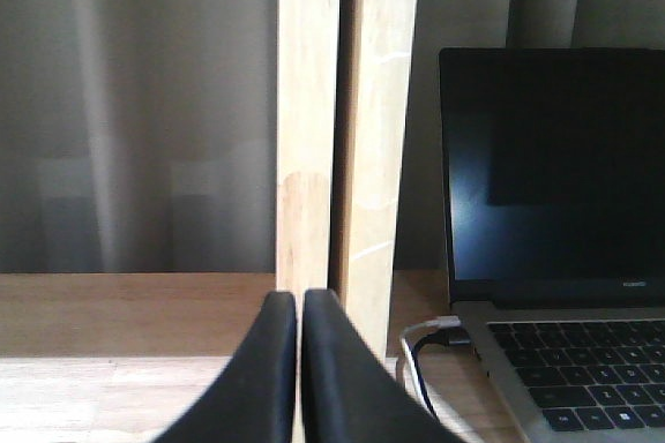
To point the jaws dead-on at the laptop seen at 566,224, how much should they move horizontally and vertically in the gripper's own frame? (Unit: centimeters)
Right by 22.3 cm, down by 12.8 cm.
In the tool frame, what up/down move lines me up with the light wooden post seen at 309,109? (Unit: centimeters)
Up by 2.2 cm.
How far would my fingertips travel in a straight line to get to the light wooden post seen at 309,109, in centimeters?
About 10.2 cm.
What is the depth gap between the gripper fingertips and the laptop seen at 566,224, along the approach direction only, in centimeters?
About 31.4 cm.
